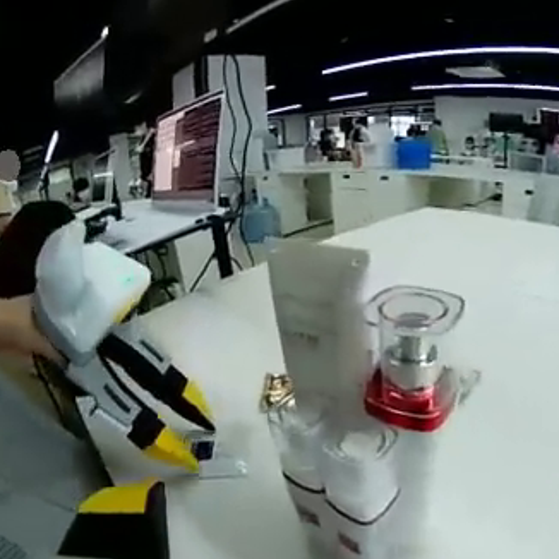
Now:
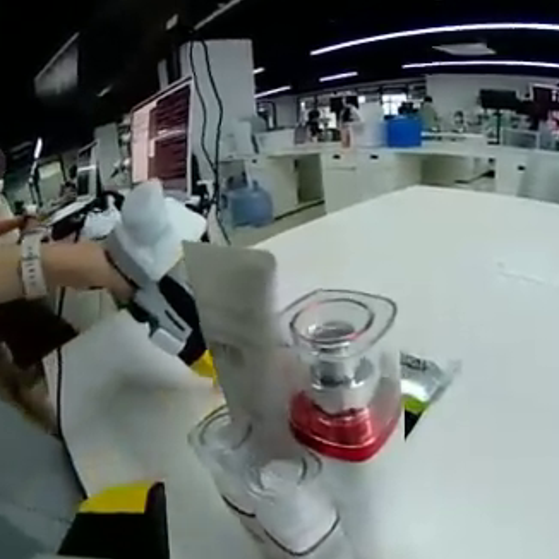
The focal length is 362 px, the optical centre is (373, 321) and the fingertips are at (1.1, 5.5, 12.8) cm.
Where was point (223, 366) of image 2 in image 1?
[298, 352]
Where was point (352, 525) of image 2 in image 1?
[402, 504]
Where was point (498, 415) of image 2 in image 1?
[517, 420]
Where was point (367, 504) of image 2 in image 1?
[416, 486]
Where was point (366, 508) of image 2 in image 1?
[414, 489]
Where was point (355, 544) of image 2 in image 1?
[401, 525]
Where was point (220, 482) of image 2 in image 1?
[285, 460]
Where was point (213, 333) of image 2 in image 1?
[290, 323]
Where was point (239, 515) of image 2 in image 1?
[298, 491]
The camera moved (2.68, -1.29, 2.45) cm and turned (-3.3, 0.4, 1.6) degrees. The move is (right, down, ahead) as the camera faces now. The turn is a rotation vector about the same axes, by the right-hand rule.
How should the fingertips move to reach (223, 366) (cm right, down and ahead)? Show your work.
Same point in image 1: (298, 352)
Lens distortion: too large to triangulate
Depth by eye ≈ 14.7 cm
Right of the camera ≈ -6.5 cm
Down from the camera ≈ 1.9 cm
Offset = (right, down, depth) − fingertips = (-6.5, 1.9, 14.7) − (1.1, 5.5, 12.8) = (-7.6, -3.6, 1.9) cm
Between the fingers? no
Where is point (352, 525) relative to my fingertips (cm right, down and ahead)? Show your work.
Same point in image 1: (402, 504)
Lens distortion: too large to triangulate
Depth by eye ≈ 14.7 cm
Right of the camera ≈ -1.0 cm
Down from the camera ≈ 9.4 cm
Offset = (right, down, depth) − fingertips = (-1.0, 9.4, 14.7) − (1.1, 5.5, 12.8) = (-2.1, 3.9, 1.9) cm
Between the fingers? no
